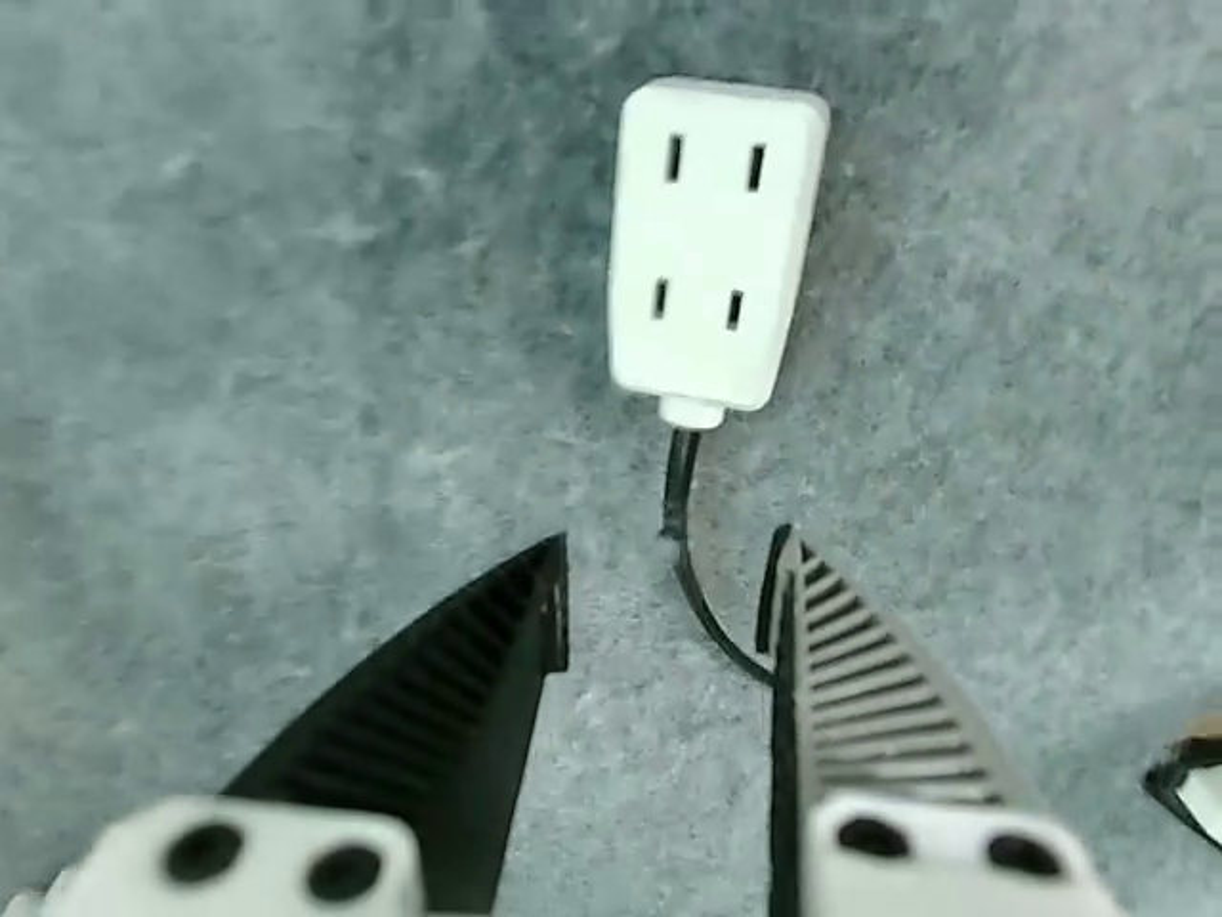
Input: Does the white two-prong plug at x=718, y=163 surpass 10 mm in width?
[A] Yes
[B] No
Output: A
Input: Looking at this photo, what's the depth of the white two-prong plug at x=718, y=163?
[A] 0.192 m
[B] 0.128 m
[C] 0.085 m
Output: B
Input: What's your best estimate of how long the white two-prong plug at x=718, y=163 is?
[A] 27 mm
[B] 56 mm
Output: B
